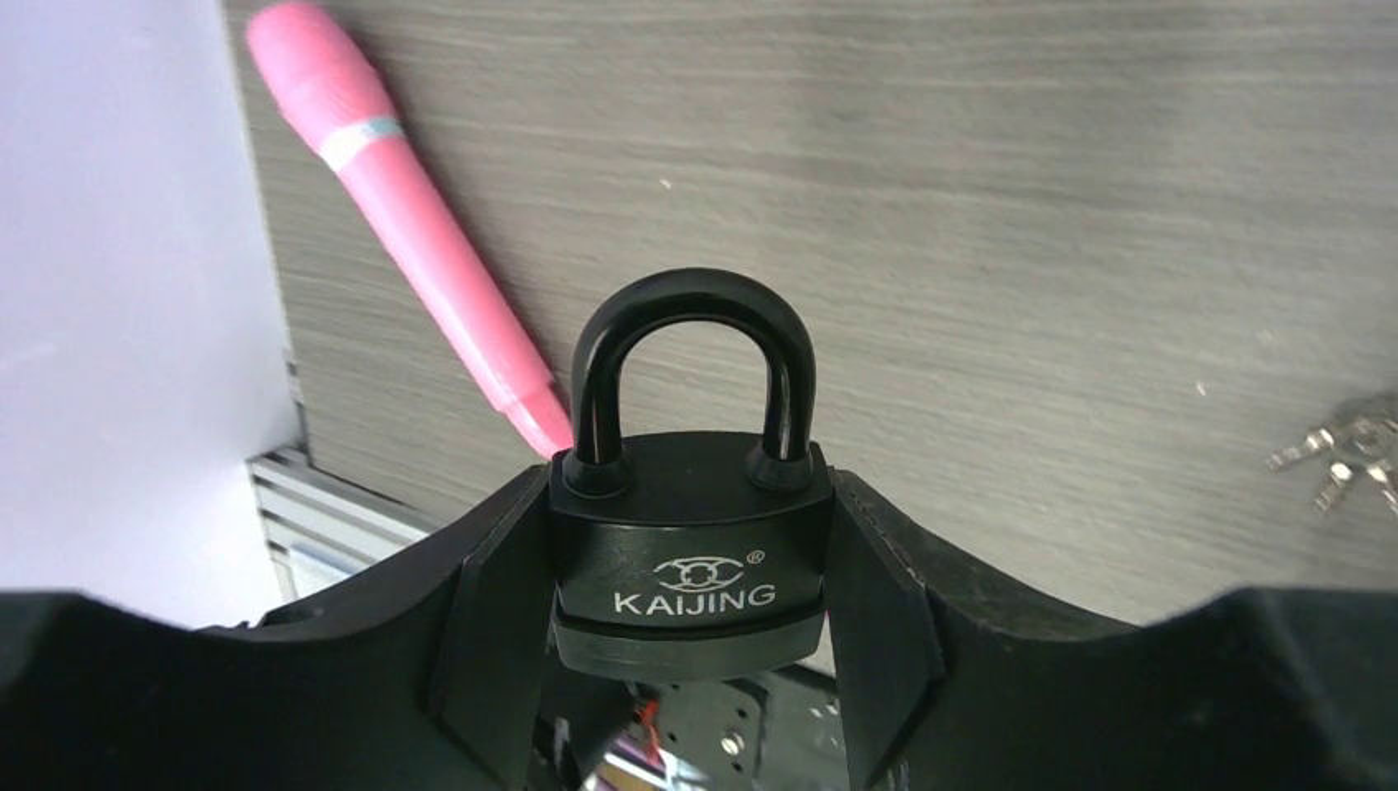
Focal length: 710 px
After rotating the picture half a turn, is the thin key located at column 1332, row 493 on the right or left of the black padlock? left
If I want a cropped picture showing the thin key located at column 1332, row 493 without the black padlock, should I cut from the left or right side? left
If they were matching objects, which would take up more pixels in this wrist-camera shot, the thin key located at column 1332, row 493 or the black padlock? the black padlock
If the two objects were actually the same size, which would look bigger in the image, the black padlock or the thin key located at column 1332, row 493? the black padlock
